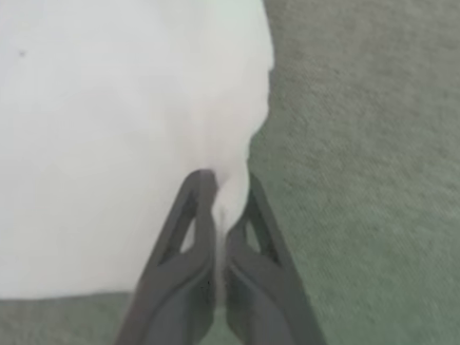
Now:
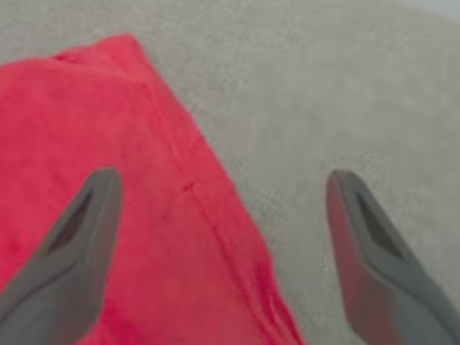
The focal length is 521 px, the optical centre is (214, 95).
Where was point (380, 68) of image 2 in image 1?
out of view
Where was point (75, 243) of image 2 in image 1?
on the gripper
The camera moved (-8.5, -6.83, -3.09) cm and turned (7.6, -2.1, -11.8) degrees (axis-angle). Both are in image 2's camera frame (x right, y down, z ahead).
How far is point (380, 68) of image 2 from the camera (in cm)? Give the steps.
Match in image 1: out of view, so can't triangulate
Depth: about 26.8 cm
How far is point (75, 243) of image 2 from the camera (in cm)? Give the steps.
Match in image 1: it moves with the camera, so can't triangulate
Depth: about 8.9 cm
